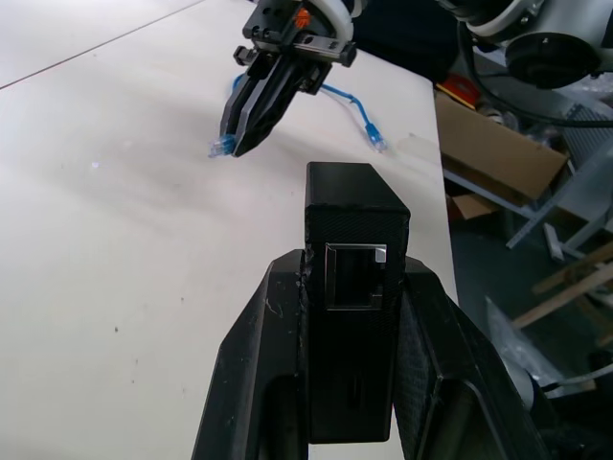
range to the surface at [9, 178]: 0.235 meters.
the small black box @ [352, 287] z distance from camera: 0.075 meters.
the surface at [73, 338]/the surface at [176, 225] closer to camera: The surface at [73, 338].
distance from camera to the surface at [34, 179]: 0.241 meters.
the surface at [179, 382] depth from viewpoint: 0.185 meters.
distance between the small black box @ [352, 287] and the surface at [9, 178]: 0.258 meters.
